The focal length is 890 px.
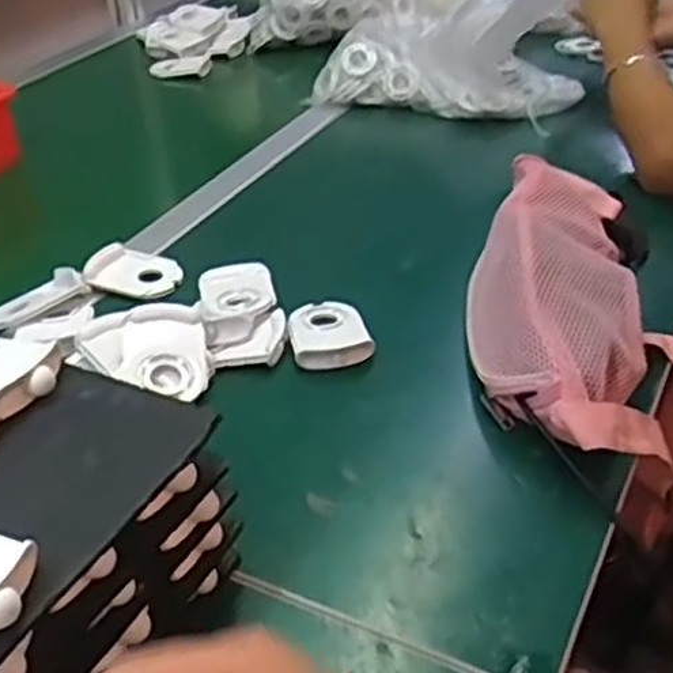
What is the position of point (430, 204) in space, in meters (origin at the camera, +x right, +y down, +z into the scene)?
(0.101, -0.142, 0.952)

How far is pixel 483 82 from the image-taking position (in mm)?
1041

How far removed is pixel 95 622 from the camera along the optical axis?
397mm

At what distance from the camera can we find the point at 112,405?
1.512 ft

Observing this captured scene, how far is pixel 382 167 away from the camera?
98.9 centimetres

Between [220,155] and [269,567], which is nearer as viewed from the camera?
[269,567]

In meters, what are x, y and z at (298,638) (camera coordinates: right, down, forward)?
(-0.021, 0.164, 0.483)

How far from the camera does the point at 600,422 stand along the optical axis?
0.553 m

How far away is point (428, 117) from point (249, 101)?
60.4 centimetres

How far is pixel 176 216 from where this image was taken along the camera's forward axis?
102.5 centimetres

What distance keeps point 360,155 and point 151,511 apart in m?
0.653

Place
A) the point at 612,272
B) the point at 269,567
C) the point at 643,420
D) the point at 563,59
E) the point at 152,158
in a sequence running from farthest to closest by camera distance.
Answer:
the point at 152,158 > the point at 563,59 > the point at 612,272 > the point at 643,420 > the point at 269,567

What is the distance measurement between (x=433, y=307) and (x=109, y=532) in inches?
16.07

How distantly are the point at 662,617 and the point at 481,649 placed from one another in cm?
102.9

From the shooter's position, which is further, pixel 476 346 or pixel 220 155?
pixel 220 155

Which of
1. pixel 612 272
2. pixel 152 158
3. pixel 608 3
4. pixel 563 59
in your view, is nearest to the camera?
pixel 612 272

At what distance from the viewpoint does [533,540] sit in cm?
52.7

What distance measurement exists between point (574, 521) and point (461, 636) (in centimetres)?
10.9

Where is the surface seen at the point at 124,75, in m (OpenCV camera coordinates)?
(-0.356, -0.438, 1.485)

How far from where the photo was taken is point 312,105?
3.711ft

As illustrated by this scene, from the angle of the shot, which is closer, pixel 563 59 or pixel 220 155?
pixel 563 59

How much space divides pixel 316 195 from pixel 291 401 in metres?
0.442

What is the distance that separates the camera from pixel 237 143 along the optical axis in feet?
5.485
